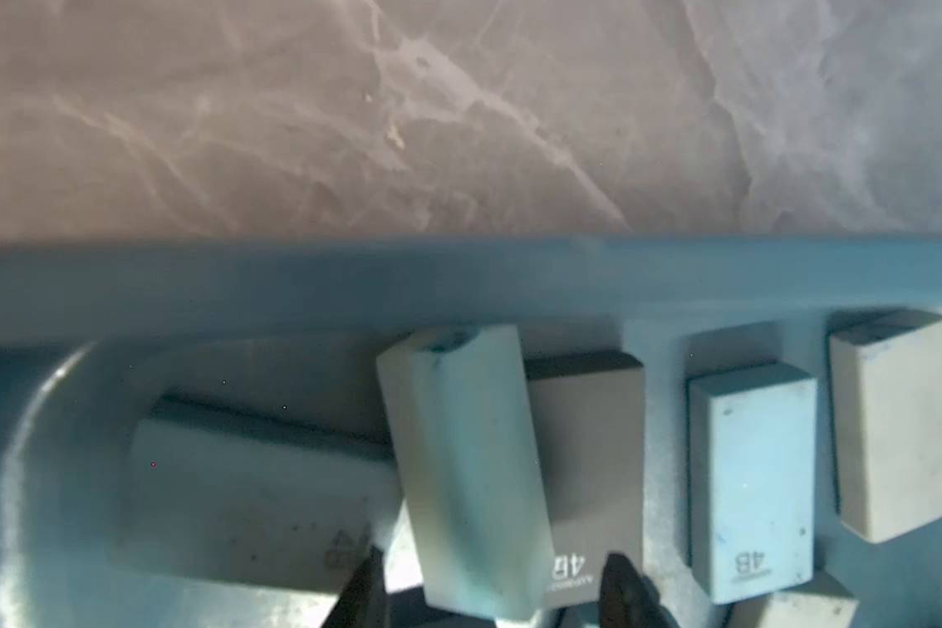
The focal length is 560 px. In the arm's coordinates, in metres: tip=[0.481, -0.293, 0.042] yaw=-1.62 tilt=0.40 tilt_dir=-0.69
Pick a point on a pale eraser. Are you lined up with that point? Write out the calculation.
Pale eraser: at (460, 454)
Spot straight below the gripper: (496, 580)
Offset right in the image ≈ -0.006 m
Offset up in the image ≈ 0.022 m
Image right, in the arm's axes = (cos(yaw), sin(yaw)) = (cos(-1.62), sin(-1.62)) = (-0.049, -0.999)
Image up, in the arm's axes = (-sin(yaw), cos(yaw)) = (0.999, -0.049)
Move = offset right × image right + offset up × image up = -0.006 × (-0.049, -0.999) + 0.022 × (0.999, -0.049) = (0.022, 0.005) m
New position = tip + move = (0.481, -0.293) + (0.022, 0.005) = (0.503, -0.288) m
Length of the move = √(0.022² + 0.005²) = 0.023 m
Lined up (within 0.02 m)? 0.023 ≥ 0.02, so no
